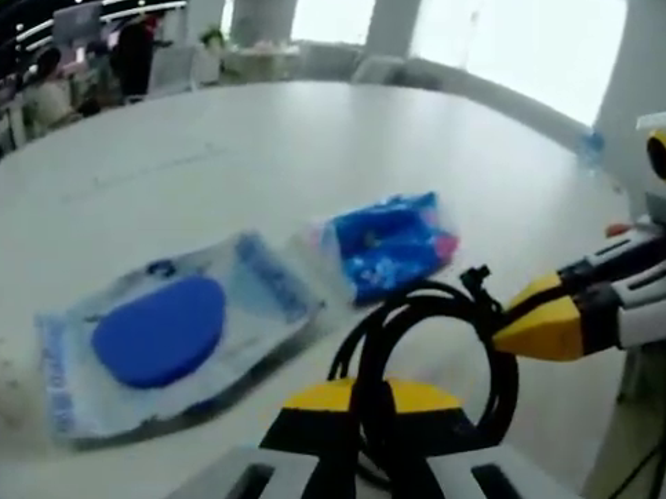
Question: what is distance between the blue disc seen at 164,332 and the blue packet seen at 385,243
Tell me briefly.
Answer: I get 19.3 centimetres.

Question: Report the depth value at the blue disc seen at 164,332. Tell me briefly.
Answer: 16.6 centimetres or so.

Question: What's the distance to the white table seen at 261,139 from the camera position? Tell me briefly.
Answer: Its depth is about 45.9 centimetres.

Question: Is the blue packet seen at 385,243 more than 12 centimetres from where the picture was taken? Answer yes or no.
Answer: Yes.

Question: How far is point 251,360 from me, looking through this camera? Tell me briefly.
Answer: Around 16.1 centimetres.

